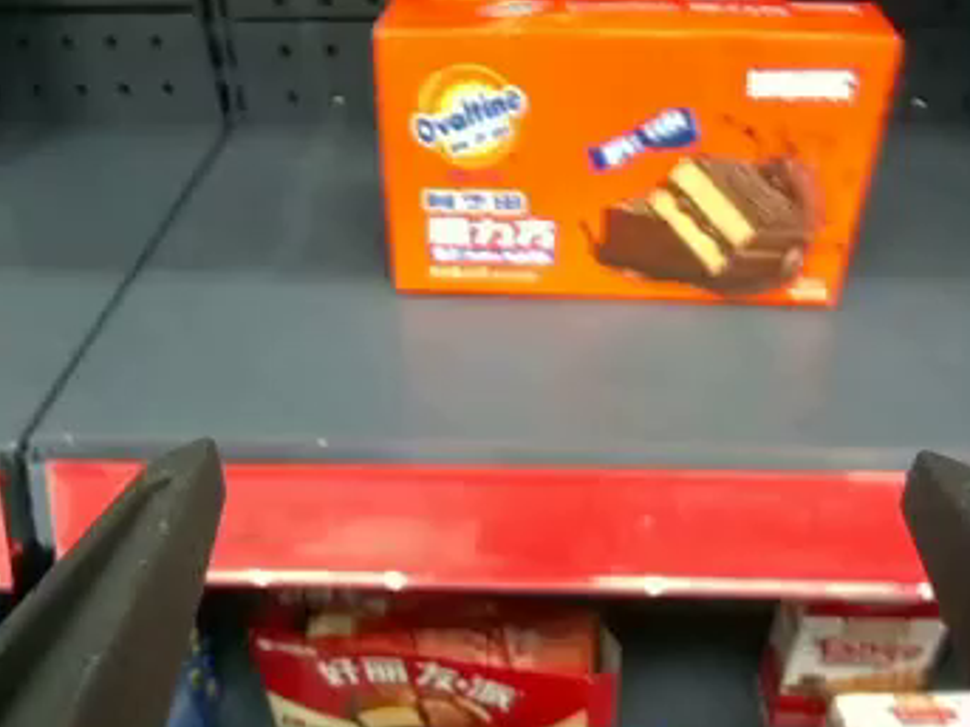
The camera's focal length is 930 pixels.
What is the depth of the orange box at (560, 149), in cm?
34.0
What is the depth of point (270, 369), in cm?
34.1
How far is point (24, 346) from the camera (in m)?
0.35
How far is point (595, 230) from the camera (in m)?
0.36
